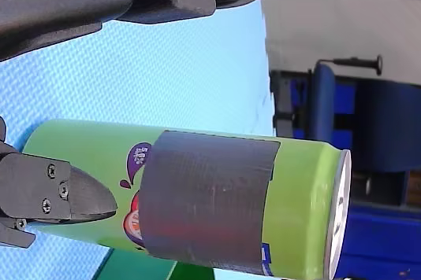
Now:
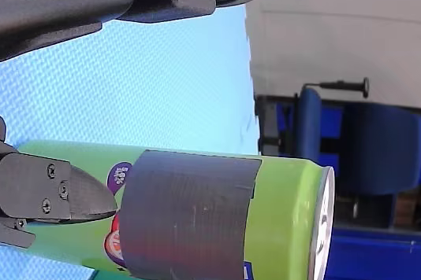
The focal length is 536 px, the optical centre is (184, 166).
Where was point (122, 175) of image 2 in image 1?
[142, 156]
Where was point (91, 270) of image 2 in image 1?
[107, 249]
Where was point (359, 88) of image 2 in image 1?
[372, 65]
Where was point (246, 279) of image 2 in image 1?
[263, 260]
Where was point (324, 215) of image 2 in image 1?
[341, 197]
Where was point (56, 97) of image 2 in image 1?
[74, 77]
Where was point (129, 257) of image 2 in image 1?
[148, 237]
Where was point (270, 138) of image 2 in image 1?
[283, 113]
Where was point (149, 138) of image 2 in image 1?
[166, 115]
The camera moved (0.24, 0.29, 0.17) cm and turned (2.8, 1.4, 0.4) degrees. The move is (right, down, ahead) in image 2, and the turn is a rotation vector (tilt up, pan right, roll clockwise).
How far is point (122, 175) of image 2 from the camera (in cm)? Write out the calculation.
Match in image 1: (142, 156)
Lens distortion: small
With the camera's turn undone = (142, 156) rotated by (-2.8, -1.4, -0.4) degrees = (129, 183)
Parallax in y = 183 − 175 = 8 px, too small to triangulate
Depth ≈ 21.2 cm
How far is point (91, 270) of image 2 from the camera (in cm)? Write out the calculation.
Match in image 1: (107, 249)
Lens distortion: too large to triangulate
Depth ≈ 32.5 cm
